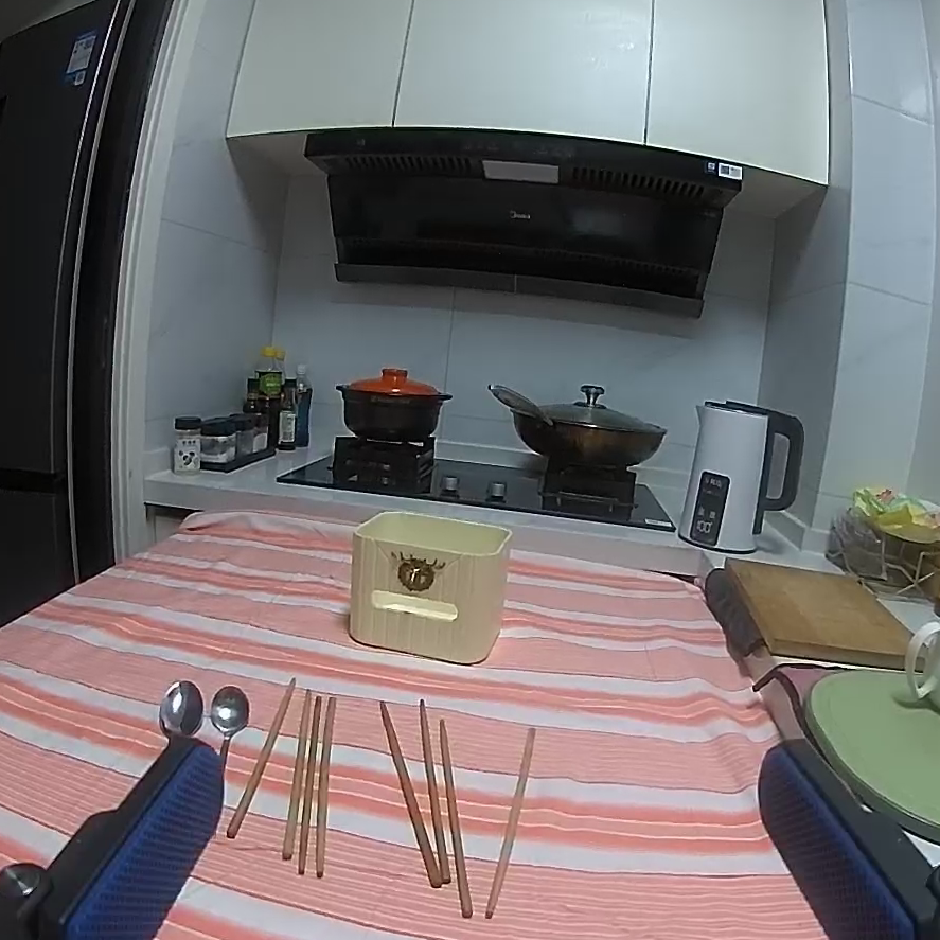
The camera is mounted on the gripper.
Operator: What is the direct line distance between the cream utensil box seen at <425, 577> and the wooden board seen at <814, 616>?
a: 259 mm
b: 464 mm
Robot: b
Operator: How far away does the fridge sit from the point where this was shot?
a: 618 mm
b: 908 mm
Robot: b
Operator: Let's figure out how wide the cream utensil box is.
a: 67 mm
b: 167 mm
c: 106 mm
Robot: b
